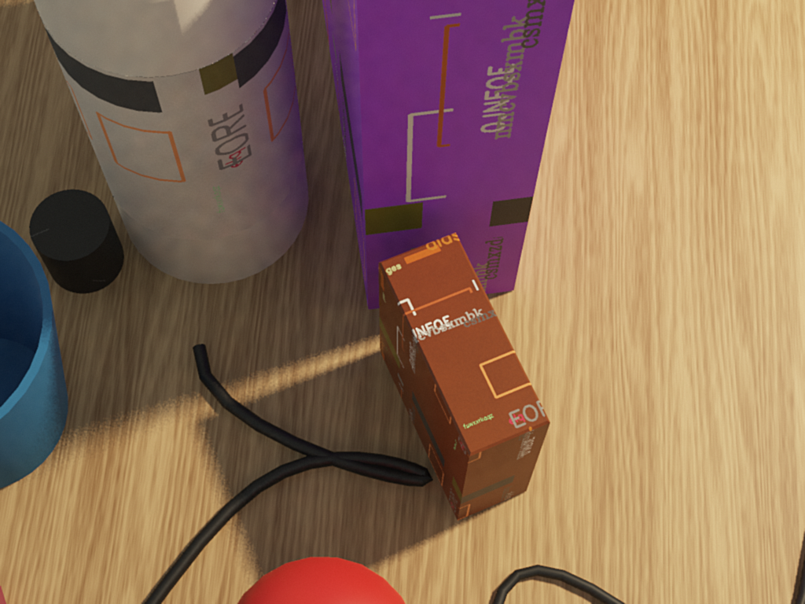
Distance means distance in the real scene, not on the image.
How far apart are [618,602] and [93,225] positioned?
9.42 inches

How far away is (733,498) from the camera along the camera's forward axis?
504 millimetres

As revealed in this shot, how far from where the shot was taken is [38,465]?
1.661 feet

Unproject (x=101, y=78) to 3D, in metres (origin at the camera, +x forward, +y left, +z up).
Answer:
(0.405, 0.090, 0.067)

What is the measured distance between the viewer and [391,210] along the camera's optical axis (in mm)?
457

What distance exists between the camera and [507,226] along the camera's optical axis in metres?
0.482

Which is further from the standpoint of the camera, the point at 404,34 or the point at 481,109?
the point at 481,109

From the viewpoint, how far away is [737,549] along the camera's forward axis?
497 mm

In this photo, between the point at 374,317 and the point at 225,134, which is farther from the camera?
the point at 374,317

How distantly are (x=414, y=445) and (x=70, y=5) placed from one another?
0.216m

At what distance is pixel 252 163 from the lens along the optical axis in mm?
464

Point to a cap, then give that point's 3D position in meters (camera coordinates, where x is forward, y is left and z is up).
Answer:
[77,241], at (0.509, 0.123, 0.023)

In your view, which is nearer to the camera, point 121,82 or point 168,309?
point 121,82

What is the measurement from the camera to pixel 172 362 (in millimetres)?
524

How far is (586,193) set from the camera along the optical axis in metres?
0.555

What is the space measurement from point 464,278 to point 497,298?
90 mm

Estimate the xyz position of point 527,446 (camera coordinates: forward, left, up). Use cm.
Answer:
(44.4, -4.1, -4.7)
